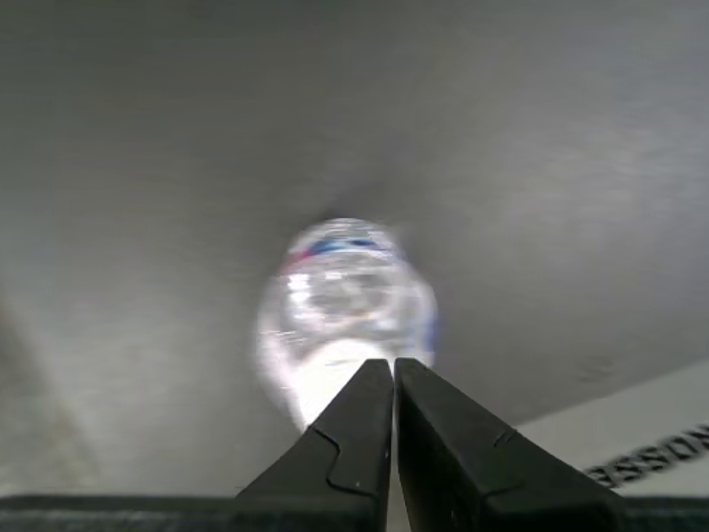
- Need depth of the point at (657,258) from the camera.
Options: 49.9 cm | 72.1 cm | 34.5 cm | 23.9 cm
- 34.5 cm
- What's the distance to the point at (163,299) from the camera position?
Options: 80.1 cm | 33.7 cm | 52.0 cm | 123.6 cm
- 33.7 cm
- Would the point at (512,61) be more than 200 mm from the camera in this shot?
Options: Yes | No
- Yes
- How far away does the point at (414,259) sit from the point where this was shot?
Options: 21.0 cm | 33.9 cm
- 33.9 cm
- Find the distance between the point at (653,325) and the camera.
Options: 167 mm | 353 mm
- 353 mm
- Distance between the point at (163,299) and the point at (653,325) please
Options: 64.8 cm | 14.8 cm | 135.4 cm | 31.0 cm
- 31.0 cm
